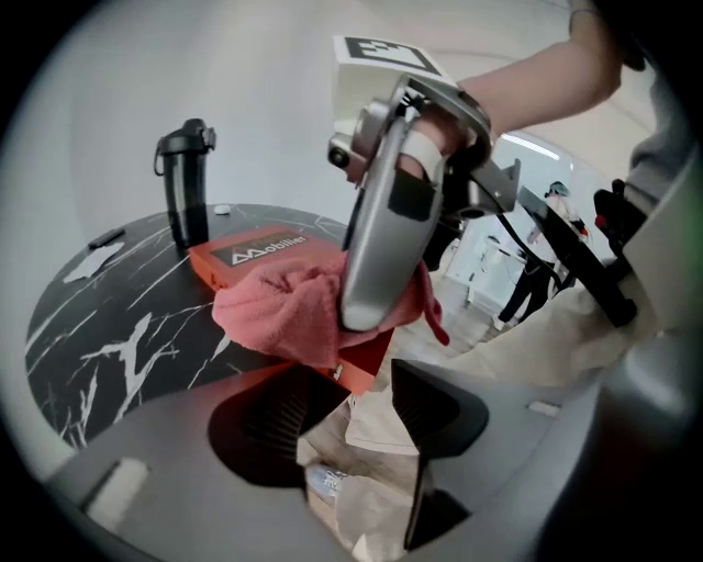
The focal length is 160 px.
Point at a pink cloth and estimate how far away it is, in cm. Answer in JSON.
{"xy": [281, 311], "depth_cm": 7.7}
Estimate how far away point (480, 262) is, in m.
1.924
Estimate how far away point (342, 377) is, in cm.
10.7
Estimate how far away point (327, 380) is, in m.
0.112
